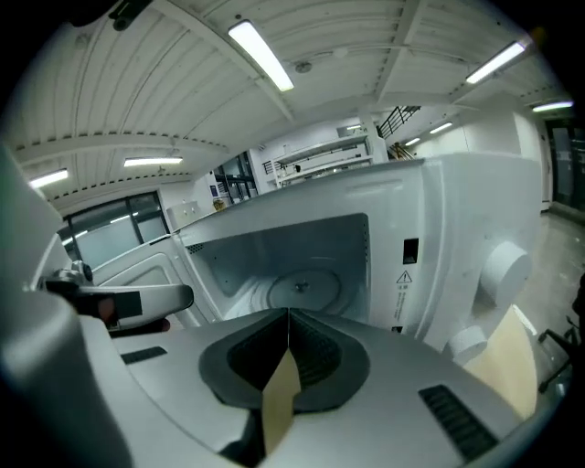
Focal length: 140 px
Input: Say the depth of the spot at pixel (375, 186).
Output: 0.077 m.
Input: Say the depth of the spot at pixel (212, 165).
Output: 3.555 m.
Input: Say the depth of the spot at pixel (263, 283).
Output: 0.363 m.
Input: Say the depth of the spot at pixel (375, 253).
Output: 0.093 m.
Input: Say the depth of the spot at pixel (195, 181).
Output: 4.117 m.
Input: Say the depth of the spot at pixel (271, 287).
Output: 0.343 m.
